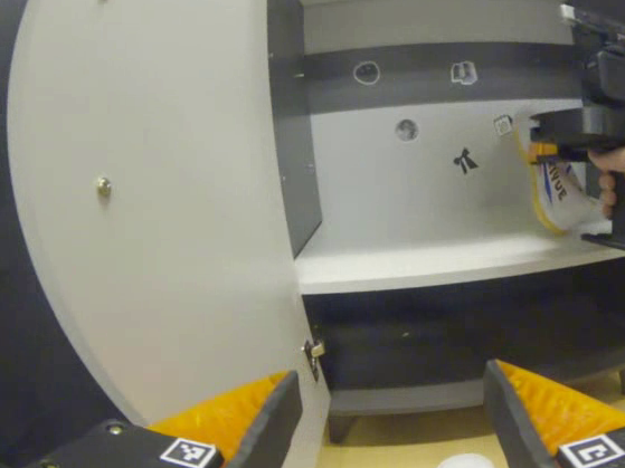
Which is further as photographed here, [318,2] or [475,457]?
[318,2]

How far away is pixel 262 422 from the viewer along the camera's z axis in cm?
10.5

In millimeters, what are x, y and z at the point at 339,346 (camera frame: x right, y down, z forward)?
(34, 197, 524)

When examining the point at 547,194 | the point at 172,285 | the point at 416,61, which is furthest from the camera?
the point at 416,61

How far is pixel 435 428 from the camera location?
43.7cm

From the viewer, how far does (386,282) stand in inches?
13.45

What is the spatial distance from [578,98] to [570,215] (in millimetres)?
317

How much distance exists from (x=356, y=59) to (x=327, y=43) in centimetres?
6.3

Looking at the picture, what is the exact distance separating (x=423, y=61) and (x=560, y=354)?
1.795 ft

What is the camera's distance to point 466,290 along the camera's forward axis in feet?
1.83

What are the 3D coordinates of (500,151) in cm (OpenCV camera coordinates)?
(30.1, -15.1, 50.5)

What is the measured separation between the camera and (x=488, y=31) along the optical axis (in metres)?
0.45

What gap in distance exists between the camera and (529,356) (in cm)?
39.3

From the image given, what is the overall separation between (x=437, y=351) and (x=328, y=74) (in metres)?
0.52

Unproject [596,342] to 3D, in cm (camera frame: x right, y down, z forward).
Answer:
(38.0, 19.1, 36.2)

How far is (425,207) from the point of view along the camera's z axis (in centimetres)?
56.0

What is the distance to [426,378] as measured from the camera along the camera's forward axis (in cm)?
41.4

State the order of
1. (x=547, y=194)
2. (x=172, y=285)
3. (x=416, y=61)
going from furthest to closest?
(x=416, y=61)
(x=547, y=194)
(x=172, y=285)

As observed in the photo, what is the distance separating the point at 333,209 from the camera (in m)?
0.59

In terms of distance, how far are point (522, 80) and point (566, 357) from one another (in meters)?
0.50

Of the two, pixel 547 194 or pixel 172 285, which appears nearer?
pixel 172 285

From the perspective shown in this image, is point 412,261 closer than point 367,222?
Yes

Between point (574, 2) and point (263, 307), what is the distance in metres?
0.72
